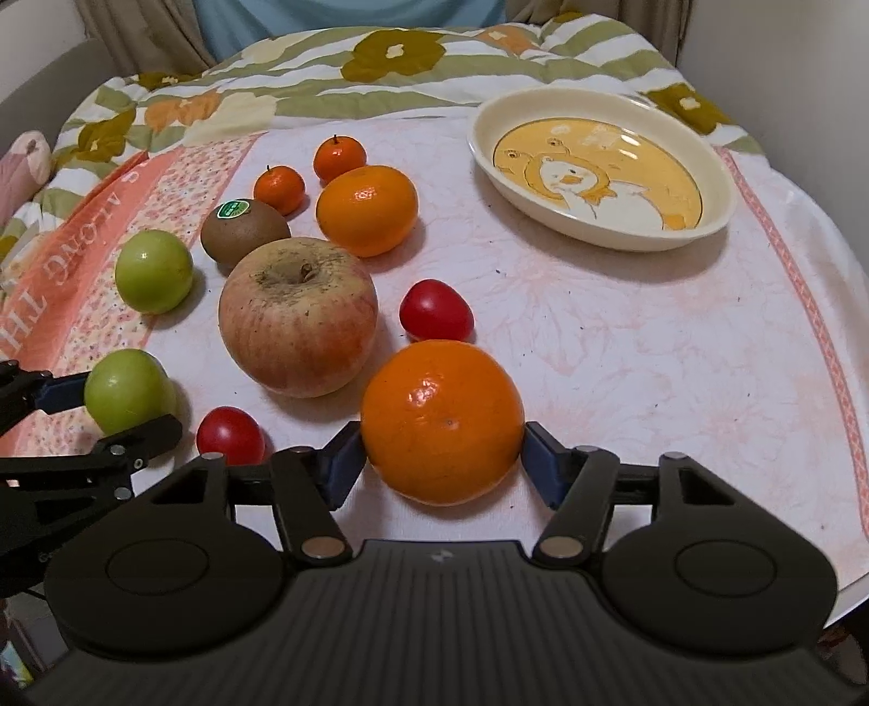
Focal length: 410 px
The glossy round orange measures 5.3 centimetres across.
Measured in 3D, the distance from the glossy round orange at (441,421) to the cream oval duck-print dish at (717,218) is 21.7 centimetres.
Looking through the camera, the glossy round orange is about 11.7 centimetres away.
